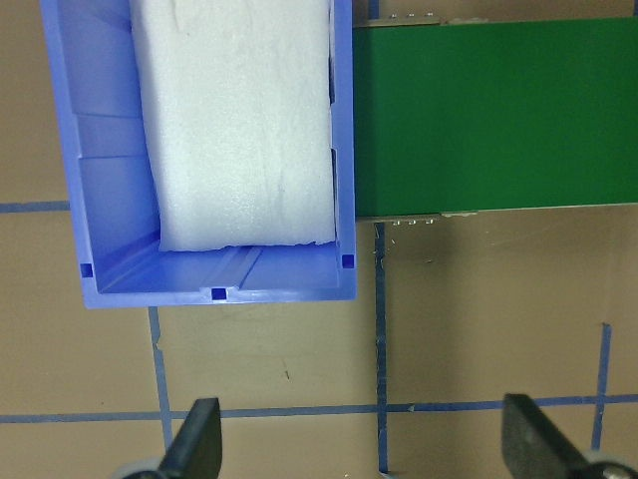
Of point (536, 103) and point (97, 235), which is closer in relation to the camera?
point (97, 235)

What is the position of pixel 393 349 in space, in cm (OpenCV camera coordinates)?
(7.6, 11.6, 49.3)

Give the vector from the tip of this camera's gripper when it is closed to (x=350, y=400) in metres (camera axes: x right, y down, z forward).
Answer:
(0.019, 0.117, 0.346)

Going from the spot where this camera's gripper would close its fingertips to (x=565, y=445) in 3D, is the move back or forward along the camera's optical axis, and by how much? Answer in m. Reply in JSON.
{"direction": "back", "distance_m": 0.047}

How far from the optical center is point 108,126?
359 millimetres

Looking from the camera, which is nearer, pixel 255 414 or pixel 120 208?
pixel 120 208

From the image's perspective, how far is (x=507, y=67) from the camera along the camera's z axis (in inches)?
14.53

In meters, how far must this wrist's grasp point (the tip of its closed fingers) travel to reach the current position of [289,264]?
0.239

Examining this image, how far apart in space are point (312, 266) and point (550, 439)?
0.915 ft

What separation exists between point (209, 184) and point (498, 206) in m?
0.255

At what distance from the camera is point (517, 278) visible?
47.6 cm

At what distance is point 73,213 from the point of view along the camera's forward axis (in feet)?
1.073

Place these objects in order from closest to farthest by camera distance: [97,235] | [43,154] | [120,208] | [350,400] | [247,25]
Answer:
[97,235]
[120,208]
[247,25]
[43,154]
[350,400]

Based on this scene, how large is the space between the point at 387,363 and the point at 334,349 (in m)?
0.059

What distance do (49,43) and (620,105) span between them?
429 millimetres

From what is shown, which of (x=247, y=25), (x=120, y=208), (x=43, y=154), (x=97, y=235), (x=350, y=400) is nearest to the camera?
(x=97, y=235)

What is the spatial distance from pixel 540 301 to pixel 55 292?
1.660 feet

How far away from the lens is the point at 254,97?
0.409 meters

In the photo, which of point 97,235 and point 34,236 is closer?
point 97,235

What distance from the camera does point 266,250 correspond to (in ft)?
1.413

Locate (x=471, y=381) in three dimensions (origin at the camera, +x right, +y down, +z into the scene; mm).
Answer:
(162, 152, 501)

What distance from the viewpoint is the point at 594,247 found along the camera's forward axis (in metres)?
0.469

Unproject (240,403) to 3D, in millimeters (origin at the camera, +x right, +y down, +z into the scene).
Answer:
(-89, 178, 508)

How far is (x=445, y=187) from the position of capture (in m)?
0.386

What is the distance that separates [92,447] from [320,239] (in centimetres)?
35.9

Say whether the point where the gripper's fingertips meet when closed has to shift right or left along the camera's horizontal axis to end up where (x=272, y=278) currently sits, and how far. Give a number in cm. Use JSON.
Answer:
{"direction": "left", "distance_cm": 5.1}

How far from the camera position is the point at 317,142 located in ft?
1.366
